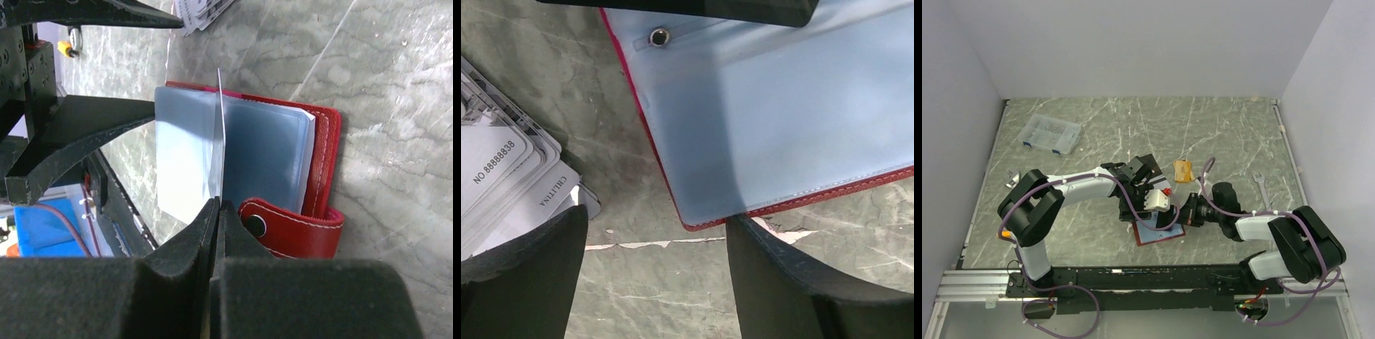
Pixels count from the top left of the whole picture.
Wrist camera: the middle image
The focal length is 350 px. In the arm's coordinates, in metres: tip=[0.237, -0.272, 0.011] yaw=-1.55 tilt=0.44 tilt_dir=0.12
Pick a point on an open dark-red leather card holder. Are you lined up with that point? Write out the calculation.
Open dark-red leather card holder: pixel (789, 131)
Spot straight below the gripper: (656, 210)
Offset right in the image ≈ 0.047 m
Offset up in the image ≈ 0.042 m
Image right, in the arm's axes = (cos(yaw), sin(yaw)) = (cos(-1.55), sin(-1.55)) = (0.021, -1.000)
Image up, in the arm's axes = (-sin(yaw), cos(yaw)) = (1.000, 0.021)
Move = offset right · image right + offset up · image up = 0.047 · (0.021, -1.000) + 0.042 · (1.000, 0.021) = (0.043, -0.046) m
New position = tip + move = (0.237, -0.272) + (0.043, -0.046) = (0.280, -0.318) m
Length of the move = √(0.043² + (-0.046)²) = 0.063 m
Lined up (within 0.02 m)? 0.063 ≥ 0.02, so no
